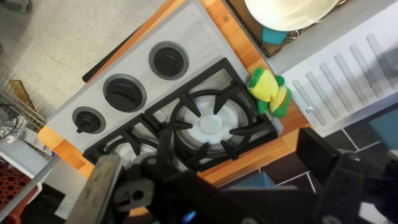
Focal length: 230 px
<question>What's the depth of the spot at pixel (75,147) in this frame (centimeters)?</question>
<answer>Around 40.3 centimeters.</answer>
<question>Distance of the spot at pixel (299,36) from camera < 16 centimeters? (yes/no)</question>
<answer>No.</answer>
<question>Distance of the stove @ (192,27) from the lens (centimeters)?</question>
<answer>Around 25.4 centimeters.</answer>
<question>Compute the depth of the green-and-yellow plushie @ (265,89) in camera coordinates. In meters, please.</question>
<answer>Around 0.274 meters.</answer>
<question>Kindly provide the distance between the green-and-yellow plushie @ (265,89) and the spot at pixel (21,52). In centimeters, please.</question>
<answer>Around 109.9 centimeters.</answer>
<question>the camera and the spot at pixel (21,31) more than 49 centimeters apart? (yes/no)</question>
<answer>Yes.</answer>
